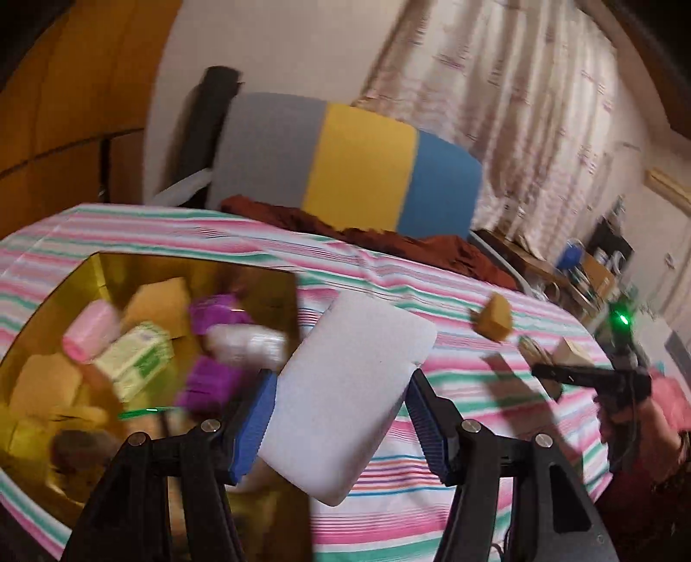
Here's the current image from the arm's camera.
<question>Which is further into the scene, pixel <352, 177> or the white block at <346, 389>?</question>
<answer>pixel <352, 177></answer>
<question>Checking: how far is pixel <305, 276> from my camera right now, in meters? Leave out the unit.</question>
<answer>0.361</answer>
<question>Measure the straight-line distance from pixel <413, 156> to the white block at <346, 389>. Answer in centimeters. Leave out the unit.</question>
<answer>105.8</answer>
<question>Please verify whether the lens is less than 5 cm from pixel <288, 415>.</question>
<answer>No</answer>
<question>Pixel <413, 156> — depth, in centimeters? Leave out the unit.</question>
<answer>92.0</answer>
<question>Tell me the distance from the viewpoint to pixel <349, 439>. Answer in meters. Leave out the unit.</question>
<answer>0.099</answer>
